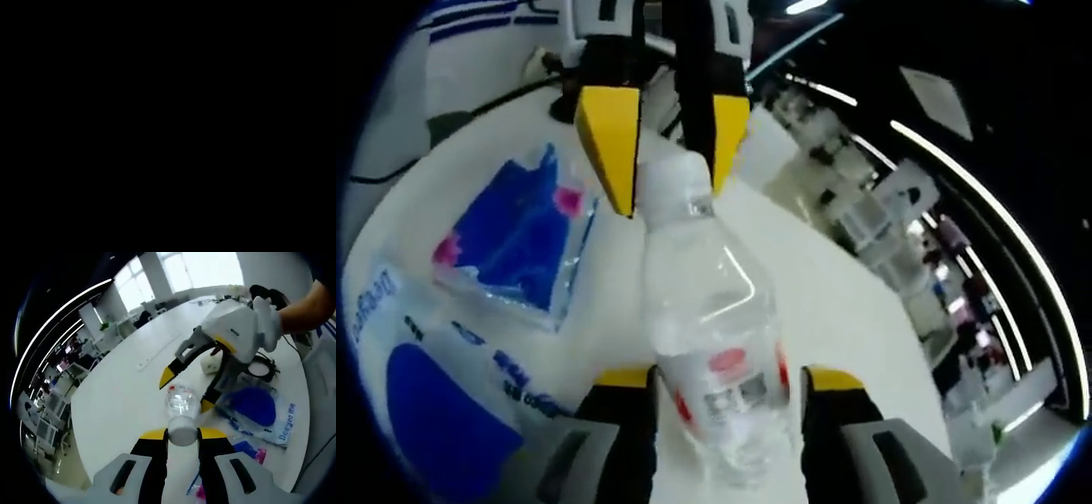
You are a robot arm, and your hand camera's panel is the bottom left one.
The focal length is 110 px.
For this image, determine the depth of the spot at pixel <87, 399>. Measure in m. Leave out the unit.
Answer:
0.437
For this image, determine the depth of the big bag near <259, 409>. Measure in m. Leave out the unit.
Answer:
0.180
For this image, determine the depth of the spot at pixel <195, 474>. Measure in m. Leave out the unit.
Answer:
0.150
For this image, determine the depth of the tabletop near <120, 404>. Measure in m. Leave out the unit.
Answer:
0.334
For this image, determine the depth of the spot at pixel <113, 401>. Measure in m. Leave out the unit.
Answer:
0.355
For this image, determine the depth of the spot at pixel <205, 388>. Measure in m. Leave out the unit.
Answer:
0.277
